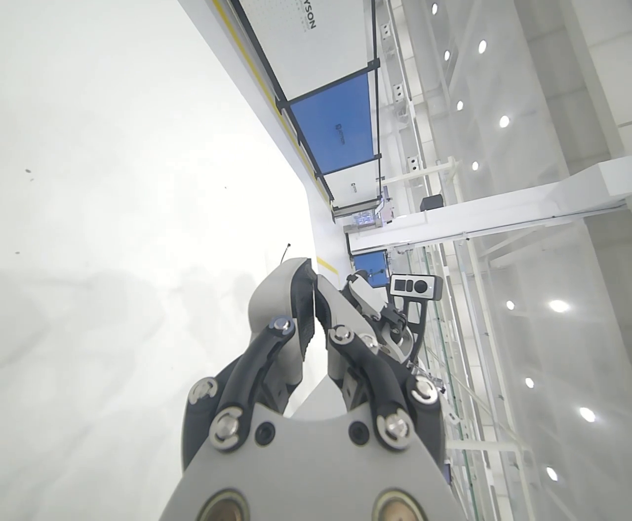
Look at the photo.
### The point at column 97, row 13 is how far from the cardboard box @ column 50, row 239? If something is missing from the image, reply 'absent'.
absent

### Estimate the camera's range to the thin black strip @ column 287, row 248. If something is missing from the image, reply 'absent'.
523 mm.

